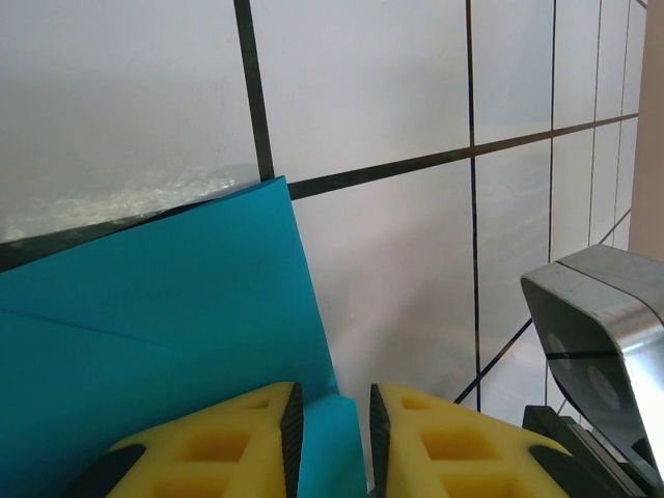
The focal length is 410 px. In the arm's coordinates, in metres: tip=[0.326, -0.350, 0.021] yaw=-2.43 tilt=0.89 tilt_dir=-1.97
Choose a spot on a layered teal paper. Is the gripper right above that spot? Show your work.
Layered teal paper: pixel (153, 322)
Spot straight below the gripper: (312, 390)
Error right in the image ~ -0.037 m
Error up in the image ~ 0.024 m
Image right, in the arm's axes = (cos(yaw), sin(yaw)) = (cos(-2.43), sin(-2.43)) = (-0.757, -0.653)
Image up, in the arm's axes = (-sin(yaw), cos(yaw)) = (0.653, -0.757)
Move = error right * image right + error up * image up = -0.037 * (-0.757, -0.653) + 0.024 * (0.653, -0.757) = (0.044, 0.006) m
New position = tip + move = (0.326, -0.350) + (0.044, 0.006) = (0.370, -0.344) m
Length of the move = sqrt(0.044**2 + 0.006**2) = 0.044 m
Lined up (within 0.02 m)? 0.044 >= 0.02, so no
